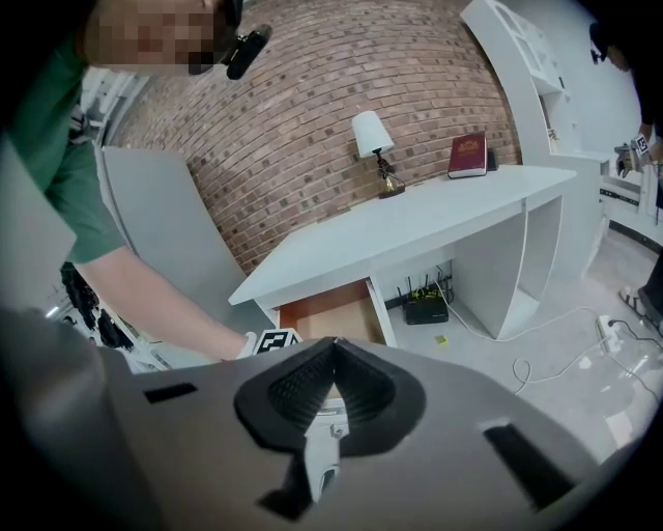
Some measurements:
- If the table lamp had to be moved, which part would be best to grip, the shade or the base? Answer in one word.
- Base
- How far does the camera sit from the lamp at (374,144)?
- 53.6 cm
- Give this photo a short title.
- White desk by a brick wall
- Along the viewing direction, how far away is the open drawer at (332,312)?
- 49.7 cm
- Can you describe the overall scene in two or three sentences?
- A white desk stands against a curved-looking brick wall, with a small lamp and a dark red book on top. Below it are a pulled-out drawer and a black device with several antennas, with cables running across the pale floor. A person in a green top is at the left, and part of another person shows at the right edge.
